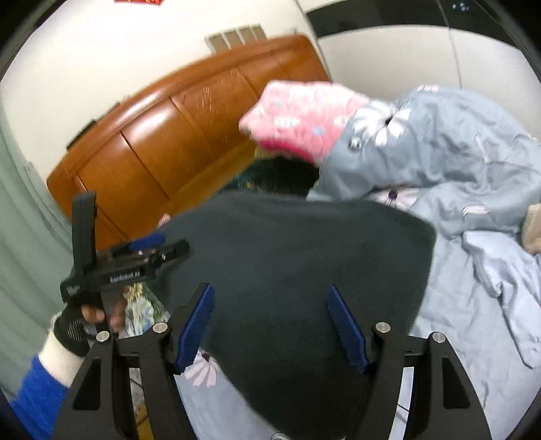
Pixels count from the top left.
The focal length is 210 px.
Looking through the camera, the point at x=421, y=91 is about 0.38 m away.
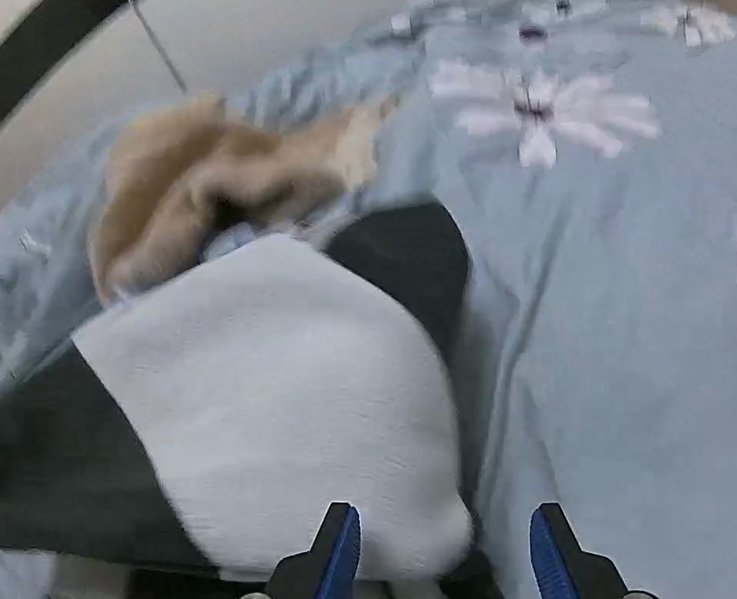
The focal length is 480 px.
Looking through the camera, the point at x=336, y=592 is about 0.08 m away.
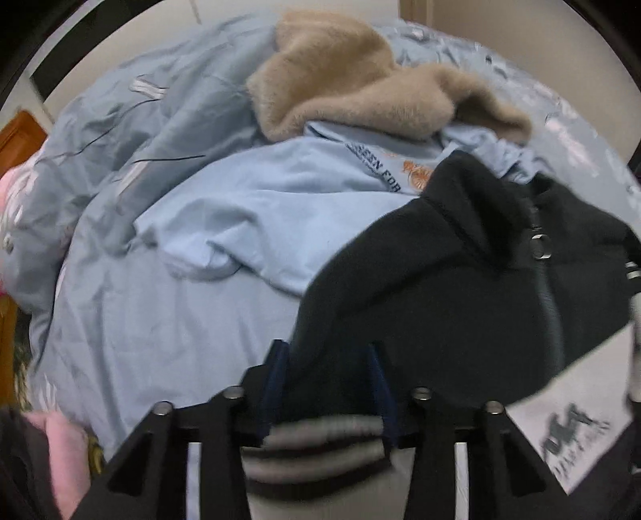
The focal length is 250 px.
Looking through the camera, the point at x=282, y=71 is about 0.19 m away.
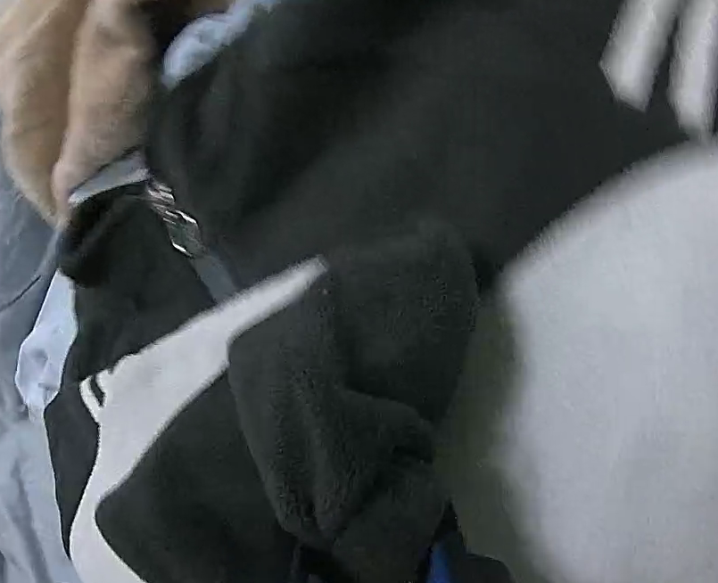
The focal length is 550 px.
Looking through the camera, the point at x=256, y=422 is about 0.12 m away.
